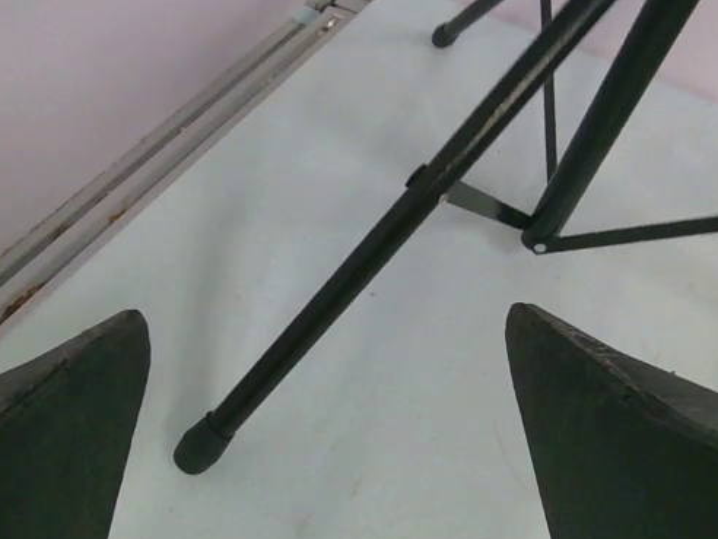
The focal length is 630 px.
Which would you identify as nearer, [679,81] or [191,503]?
[191,503]

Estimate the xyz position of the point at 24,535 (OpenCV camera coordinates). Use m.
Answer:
(-0.049, 0.038, 0.089)

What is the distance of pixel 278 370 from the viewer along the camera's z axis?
10.09 inches

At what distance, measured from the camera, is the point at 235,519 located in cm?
26.9

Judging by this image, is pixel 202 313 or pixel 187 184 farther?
pixel 187 184

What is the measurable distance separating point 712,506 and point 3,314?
35.4 cm

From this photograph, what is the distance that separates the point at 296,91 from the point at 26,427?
397 mm

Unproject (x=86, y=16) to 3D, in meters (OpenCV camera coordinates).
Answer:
(-0.161, -0.149, 0.355)

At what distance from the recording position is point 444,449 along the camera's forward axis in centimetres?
30.3

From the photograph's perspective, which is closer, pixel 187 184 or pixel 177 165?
pixel 187 184

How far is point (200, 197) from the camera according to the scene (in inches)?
14.87

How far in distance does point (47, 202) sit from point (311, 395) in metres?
0.228

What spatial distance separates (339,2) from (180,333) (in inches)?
15.37

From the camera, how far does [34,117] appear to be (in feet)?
1.169

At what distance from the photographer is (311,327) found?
250mm

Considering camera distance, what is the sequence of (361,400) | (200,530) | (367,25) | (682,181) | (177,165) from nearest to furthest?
(200,530) < (361,400) < (177,165) < (682,181) < (367,25)

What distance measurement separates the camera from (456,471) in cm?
29.8

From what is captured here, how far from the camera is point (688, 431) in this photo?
0.258 ft

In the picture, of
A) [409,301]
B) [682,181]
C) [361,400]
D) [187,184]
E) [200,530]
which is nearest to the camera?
[200,530]

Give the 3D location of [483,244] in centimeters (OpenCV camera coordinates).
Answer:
(7.6, -1.6, 38.9)

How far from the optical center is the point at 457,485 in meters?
0.294

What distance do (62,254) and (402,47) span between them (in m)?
0.309

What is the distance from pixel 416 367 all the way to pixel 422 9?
1.189ft
